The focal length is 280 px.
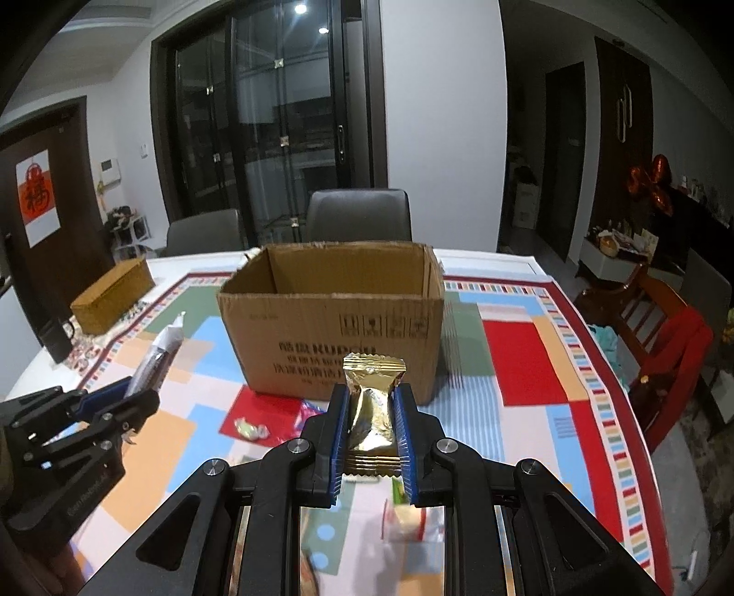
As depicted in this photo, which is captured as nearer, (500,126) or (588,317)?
(588,317)

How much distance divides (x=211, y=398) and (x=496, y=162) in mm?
1436

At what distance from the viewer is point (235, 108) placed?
119.8 cm

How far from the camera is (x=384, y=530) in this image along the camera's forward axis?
0.675 feet

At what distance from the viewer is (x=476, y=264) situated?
63.7 cm

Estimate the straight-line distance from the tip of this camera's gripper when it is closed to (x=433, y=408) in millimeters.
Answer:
216

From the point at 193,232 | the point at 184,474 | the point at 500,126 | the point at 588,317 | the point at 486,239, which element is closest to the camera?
the point at 184,474

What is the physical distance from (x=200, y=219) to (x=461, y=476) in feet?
3.626

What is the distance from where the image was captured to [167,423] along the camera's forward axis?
11.59 inches

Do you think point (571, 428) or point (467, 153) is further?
point (467, 153)

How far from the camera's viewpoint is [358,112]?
1170 mm

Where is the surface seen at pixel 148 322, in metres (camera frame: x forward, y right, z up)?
(0.499, -0.508, -0.015)

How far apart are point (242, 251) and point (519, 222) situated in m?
3.293

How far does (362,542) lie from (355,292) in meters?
0.315

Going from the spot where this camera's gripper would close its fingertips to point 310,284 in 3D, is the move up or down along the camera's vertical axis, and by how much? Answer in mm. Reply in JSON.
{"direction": "up", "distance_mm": 81}

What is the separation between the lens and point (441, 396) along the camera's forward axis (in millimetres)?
332

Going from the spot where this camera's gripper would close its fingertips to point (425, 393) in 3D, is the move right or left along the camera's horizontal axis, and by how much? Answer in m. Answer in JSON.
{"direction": "right", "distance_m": 0.060}

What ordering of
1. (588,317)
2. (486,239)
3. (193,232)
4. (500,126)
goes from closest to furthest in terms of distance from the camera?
1. (588,317)
2. (193,232)
3. (500,126)
4. (486,239)

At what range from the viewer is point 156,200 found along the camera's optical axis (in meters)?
1.483

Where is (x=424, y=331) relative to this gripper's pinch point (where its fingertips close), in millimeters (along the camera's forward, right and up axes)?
(125, 47, 22)

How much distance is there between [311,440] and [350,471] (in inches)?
1.14

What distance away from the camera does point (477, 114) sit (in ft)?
3.309

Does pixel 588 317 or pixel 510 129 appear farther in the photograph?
pixel 510 129

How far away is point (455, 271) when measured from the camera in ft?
2.009

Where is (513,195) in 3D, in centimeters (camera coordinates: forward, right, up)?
(289.1, 172.0, 146.0)

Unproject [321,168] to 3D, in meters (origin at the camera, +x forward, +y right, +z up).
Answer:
(1.402, -0.274, 0.813)

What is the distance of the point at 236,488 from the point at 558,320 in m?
0.545
